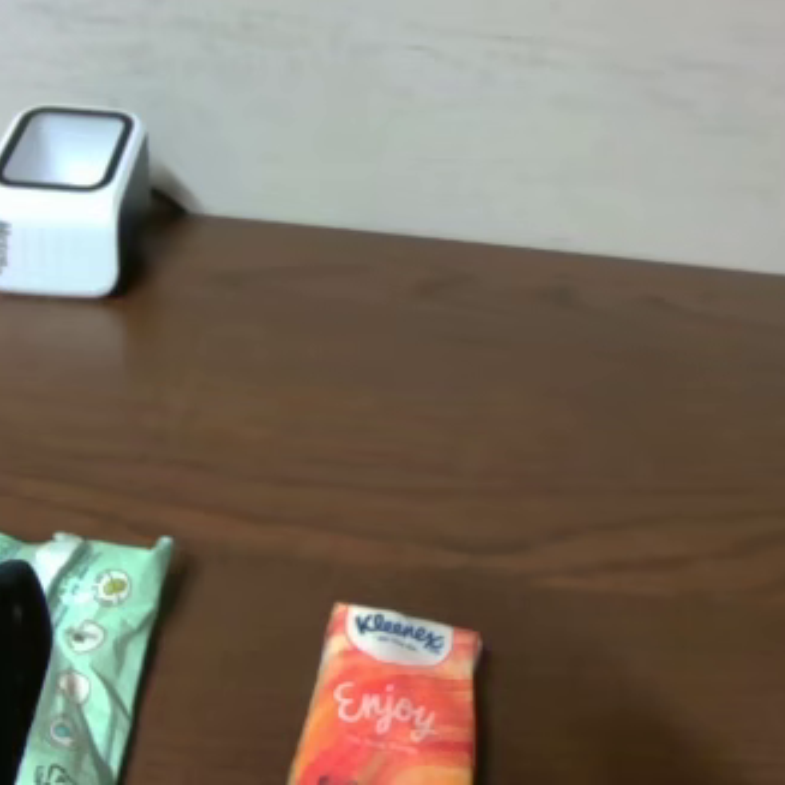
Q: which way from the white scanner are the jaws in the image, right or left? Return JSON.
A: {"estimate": "right"}
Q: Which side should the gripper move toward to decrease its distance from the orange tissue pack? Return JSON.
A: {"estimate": "left"}
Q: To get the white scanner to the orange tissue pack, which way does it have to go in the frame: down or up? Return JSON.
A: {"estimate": "down"}
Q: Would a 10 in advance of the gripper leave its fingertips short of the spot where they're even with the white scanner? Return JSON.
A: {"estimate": true}
